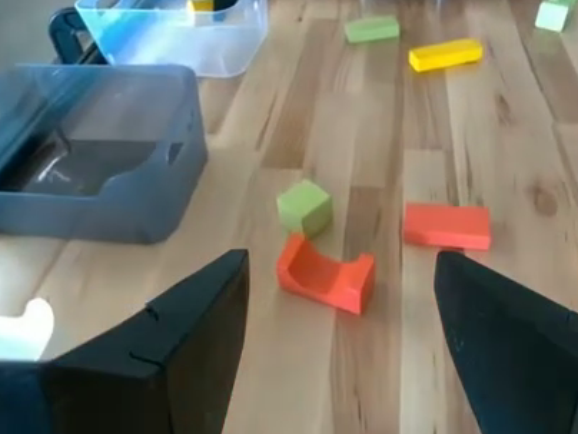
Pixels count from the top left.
<question>Turn the image upside down: which of the red notched block at 326,274 or the light green cube at 305,205 would now appear lower?</question>
<answer>the light green cube</answer>
<question>The arm nudges the red bar block at 447,227 directly toward the red notched block at 326,274. In which image direction does the red bar block at 447,227 move, right or left?</question>
<answer>left</answer>
<question>In a mirrored, selfie-style preview of this shot, which way from the red bar block at 447,227 is the red notched block at 326,274: right or left?</question>
<answer>right</answer>
<question>If rows were numbered upward starting from the bottom edge, which of the light green cube at 305,205 or the red notched block at 326,274 would be in a higher-numbered row?</question>
<answer>the light green cube</answer>
